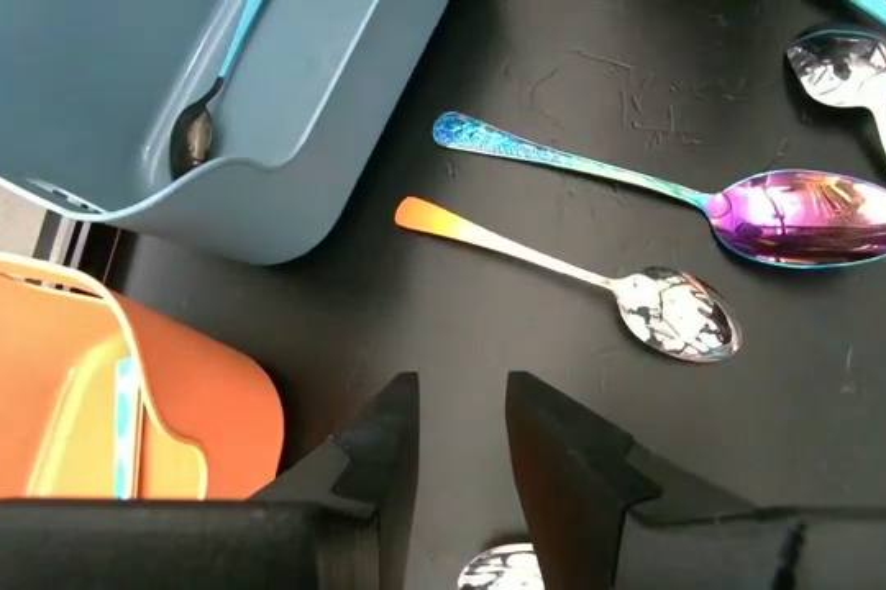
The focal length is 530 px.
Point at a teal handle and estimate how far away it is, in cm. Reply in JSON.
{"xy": [463, 133], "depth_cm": 28.2}
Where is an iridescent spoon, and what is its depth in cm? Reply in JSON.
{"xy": [794, 218], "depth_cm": 20.3}
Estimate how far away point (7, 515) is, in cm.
3.5
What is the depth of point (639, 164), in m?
0.251
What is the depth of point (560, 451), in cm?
7.5
